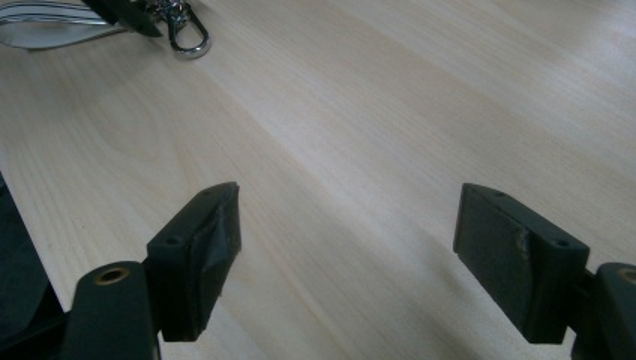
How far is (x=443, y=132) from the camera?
0.141m

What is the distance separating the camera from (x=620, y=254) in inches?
4.42

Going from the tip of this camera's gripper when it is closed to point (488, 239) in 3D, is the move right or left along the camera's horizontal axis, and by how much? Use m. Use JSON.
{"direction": "right", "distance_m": 0.033}

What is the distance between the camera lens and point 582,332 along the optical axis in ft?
0.200

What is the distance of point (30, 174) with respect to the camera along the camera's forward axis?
6.29 inches

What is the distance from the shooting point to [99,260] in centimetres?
13.5

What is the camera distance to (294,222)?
0.132 metres

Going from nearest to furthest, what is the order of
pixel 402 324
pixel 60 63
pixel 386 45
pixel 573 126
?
pixel 402 324, pixel 573 126, pixel 386 45, pixel 60 63

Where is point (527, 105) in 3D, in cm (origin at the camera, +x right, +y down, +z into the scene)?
(9.2, -3.2, 14.2)

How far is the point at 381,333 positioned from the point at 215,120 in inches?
4.68

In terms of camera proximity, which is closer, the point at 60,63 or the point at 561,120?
the point at 561,120

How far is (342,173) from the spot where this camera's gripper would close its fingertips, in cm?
2.8

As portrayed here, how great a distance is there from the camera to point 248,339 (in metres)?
0.115

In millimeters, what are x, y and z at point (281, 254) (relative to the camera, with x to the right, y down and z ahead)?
(-14, 29, 127)

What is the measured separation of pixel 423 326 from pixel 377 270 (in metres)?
0.024

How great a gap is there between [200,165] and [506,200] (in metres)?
0.122

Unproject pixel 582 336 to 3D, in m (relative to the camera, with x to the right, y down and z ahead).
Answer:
(0.050, 0.029, 0.061)

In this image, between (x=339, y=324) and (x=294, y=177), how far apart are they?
0.061 m

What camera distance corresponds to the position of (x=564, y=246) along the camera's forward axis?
6.1 cm

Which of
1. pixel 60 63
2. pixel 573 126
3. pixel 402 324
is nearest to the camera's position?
pixel 402 324

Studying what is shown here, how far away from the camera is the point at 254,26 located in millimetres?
186

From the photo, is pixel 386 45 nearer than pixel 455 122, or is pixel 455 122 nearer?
pixel 455 122

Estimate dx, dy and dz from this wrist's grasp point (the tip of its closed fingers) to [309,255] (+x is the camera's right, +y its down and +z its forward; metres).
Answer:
(-0.012, 0.023, 0.013)

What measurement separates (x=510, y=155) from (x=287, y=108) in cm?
10.0

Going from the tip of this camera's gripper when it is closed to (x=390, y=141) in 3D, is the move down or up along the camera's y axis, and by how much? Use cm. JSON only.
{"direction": "up", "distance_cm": 2.3}

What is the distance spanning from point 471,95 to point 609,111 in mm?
55
